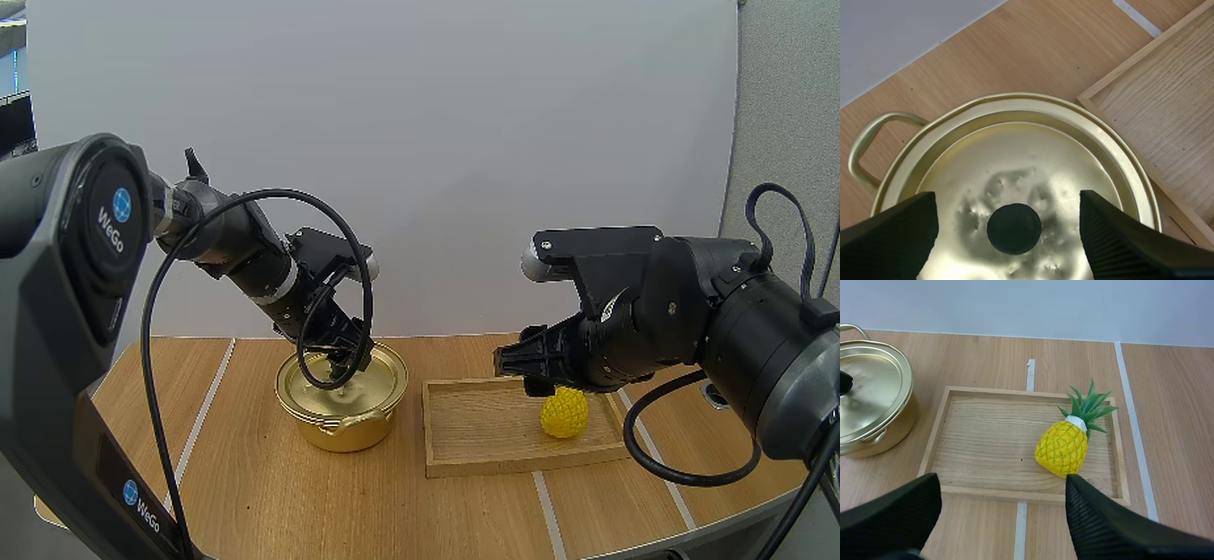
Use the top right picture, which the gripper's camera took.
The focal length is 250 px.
Distance of the spot at [997, 172] relative to the black knob at pixel [1013, 228]? Roughly is fine.
4 centimeters
How far off is the black knob at pixel [1013, 228] from whoever took this picture? Roughly is fine.
12 centimeters
How long would a straight line from the lid at pixel [1016, 158] to the spot at [1163, 42] be? Roughly is fine.
19 centimeters
